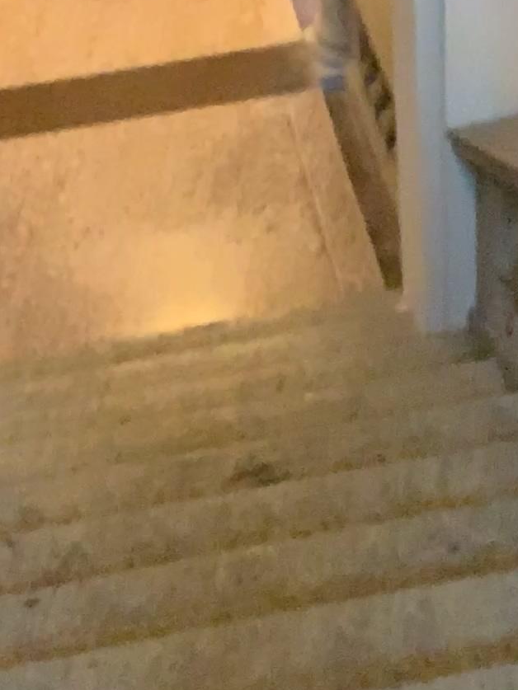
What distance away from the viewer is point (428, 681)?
2497 mm

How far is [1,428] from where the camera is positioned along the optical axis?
4.53 m

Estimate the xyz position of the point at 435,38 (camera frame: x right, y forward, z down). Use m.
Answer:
(0.50, 3.75, -0.88)

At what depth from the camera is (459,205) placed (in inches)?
164

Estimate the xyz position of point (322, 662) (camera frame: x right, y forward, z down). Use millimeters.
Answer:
(131, 2654, 649)

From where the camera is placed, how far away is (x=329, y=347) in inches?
188

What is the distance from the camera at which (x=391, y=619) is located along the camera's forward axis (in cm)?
278

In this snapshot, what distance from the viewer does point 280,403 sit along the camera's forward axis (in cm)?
429

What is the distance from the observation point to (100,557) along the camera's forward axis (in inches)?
131

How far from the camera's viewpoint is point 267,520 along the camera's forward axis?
11.1 feet

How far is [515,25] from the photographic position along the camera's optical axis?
12.1 feet
